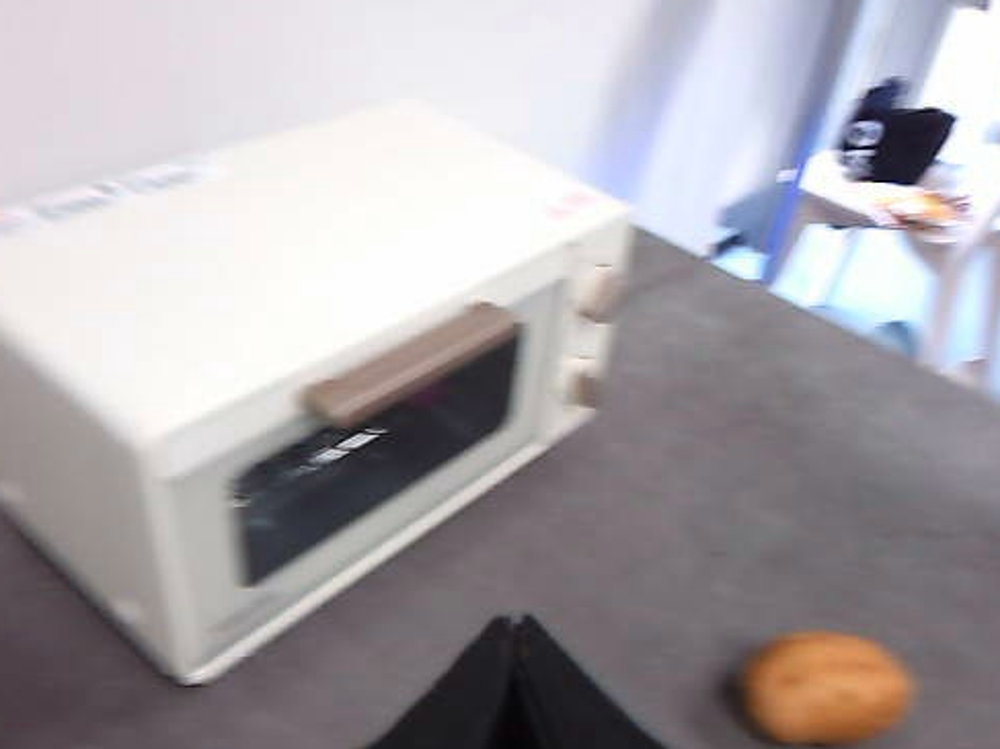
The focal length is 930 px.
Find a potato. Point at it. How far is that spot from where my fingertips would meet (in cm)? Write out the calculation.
Where the fingertips would meet: at (520, 684), depth ≈ 12.3 cm
Potato: at (828, 688), depth ≈ 52.2 cm
Ahead = object depth - fingertip depth = 52.2 - 12.3 = 39.9 cm
Right of the fingertips ≈ 17.5 cm
Down from the fingertips ≈ 9.7 cm
Total distance = sqrt(ahead^2 + right^2 + down^2) = sqrt(39.9^2 + 17.5^2 + 9.7^2) = 44.6 cm
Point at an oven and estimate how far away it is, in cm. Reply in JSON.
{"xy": [282, 358], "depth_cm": 43.6}
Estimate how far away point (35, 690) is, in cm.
51.9
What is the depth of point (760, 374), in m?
0.837
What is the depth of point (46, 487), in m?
0.505
